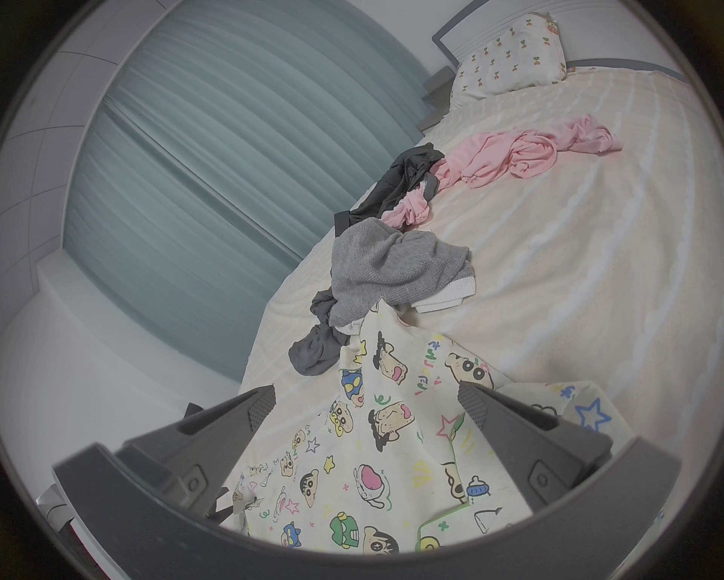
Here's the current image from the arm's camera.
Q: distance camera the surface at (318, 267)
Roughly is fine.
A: That's 77 cm.
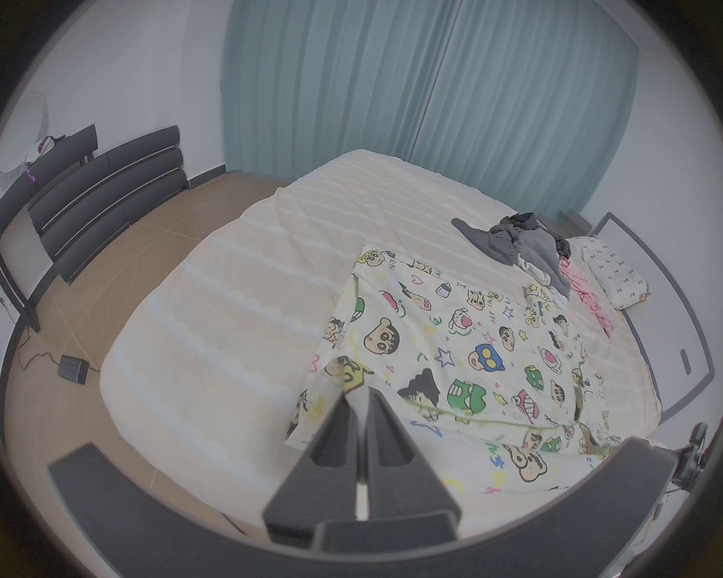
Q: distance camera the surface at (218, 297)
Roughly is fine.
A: That's 22 cm.
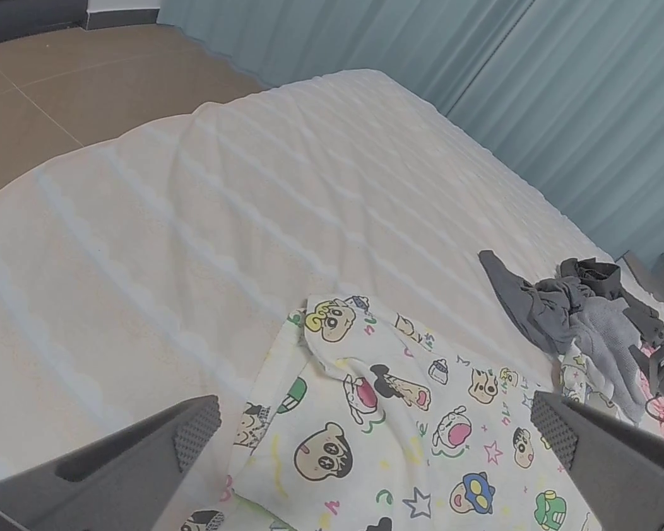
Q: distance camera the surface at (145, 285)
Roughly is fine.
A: That's 25 cm.
